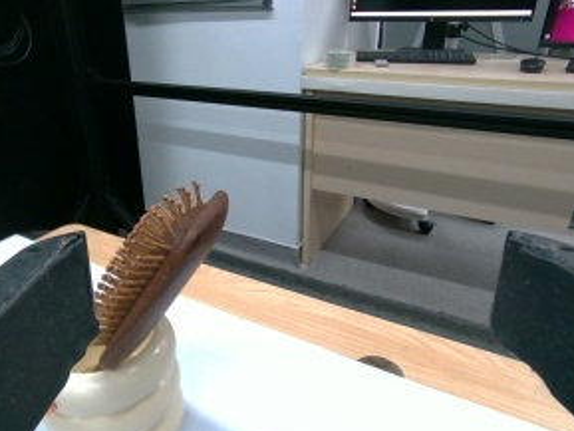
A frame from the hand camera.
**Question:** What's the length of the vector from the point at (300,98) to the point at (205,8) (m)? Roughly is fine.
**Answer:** Around 0.60 metres, point to point.

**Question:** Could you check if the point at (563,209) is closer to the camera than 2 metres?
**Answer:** Yes

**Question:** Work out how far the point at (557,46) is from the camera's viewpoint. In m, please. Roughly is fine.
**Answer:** It's about 1.39 metres away.

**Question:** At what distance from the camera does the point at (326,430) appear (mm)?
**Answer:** 346 millimetres from the camera.

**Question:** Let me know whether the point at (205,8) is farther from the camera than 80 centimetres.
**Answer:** Yes

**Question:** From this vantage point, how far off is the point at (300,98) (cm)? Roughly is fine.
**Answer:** It's 110 centimetres away.

